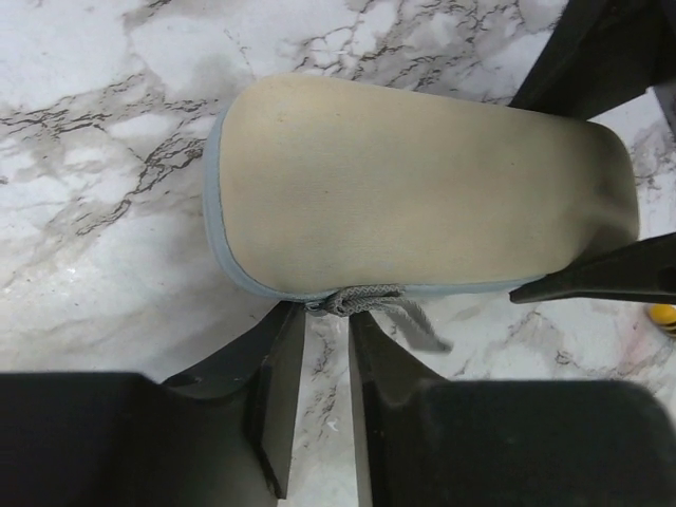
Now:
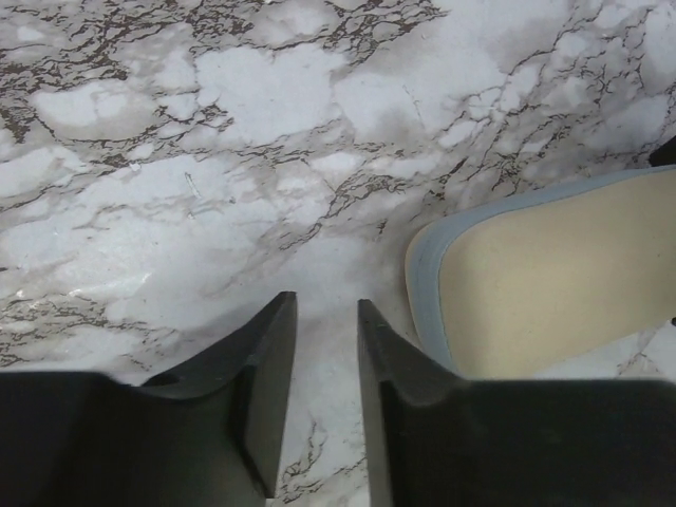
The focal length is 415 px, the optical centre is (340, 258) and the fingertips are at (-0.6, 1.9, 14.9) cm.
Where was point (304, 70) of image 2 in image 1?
[87, 14]
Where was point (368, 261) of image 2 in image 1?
[195, 239]
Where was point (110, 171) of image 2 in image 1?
out of view
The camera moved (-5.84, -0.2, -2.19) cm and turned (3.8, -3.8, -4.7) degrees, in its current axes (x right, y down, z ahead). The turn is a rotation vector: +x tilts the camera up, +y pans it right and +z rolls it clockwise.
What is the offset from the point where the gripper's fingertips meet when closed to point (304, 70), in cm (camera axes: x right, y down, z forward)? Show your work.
Same point in image 1: (87, 14)
Lens distortion: small
With the camera's turn undone = (87, 14) rotated by (-3.8, 3.8, 4.7) degrees = (149, 40)
Disparity in x = 149 - 304 = -155 px
Pixels from centre = 149 - 340 = -191 px
Depth = (focal length * move right - pixels from centre * move ahead) / disparity = (415 * (-5.84) - (-191) * (-2.19)) / (-155) = (-2423.6 - 418.29) / (-155) = -2841.89 / (-155) = 18.3 cm
Right of the camera = (x - centre x) * depth / focal length = (304 - 340) * 18.3 / 415 = -1.6 cm
Down from the camera = (y - centre y) * depth / focal length = (70 - 258) * 18.3 / 415 = -8.3 cm
Offset = (right, down, depth) - fingertips = (-1.6, -8.3, 18.3) - (-0.6, 1.9, 14.9) = (-1.0, -10.2, 3.4) cm
Between the fingers? no
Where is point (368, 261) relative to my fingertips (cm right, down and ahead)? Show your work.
Same point in image 1: (195, 239)
Lens distortion: small
With the camera's turn undone = (195, 239) rotated by (-3.8, 3.8, 4.7) degrees = (226, 256)
Disparity in x = 226 - 368 = -142 px
Pixels from centre = 226 - 340 = -114 px
Depth = (focal length * move right - pixels from centre * move ahead) / disparity = (415 * (-5.84) - (-114) * (-2.19)) / (-142) = (-2423.6 - 249.66) / (-142) = -2673.26 / (-142) = 18.8 cm
Right of the camera = (x - centre x) * depth / focal length = (368 - 340) * 18.8 / 415 = 1.3 cm
Down from the camera = (y - centre y) * depth / focal length = (261 - 258) * 18.8 / 415 = 0.1 cm
Offset = (right, down, depth) - fingertips = (1.3, 0.1, 18.8) - (-0.6, 1.9, 14.9) = (1.9, -1.8, 3.9) cm
Between the fingers? no
